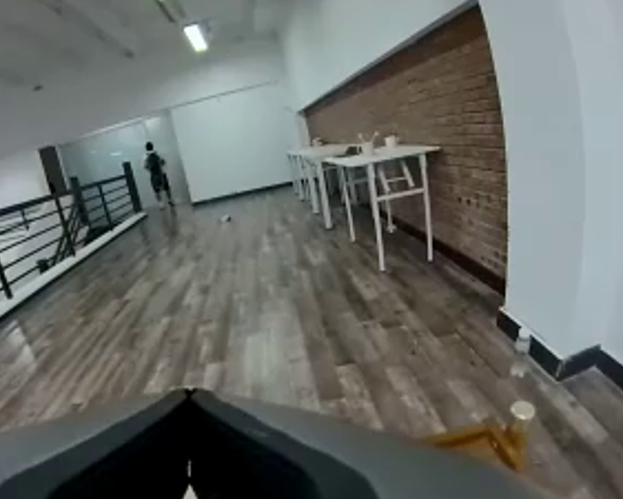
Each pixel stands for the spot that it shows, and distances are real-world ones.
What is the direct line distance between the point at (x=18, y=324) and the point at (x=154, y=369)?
172.2 centimetres
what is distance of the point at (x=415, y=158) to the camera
244.4 centimetres
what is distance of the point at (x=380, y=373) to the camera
141.9 centimetres
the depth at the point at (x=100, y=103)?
411.6 centimetres
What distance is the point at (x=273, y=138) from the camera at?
529.8 centimetres
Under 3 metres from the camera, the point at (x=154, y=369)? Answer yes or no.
yes
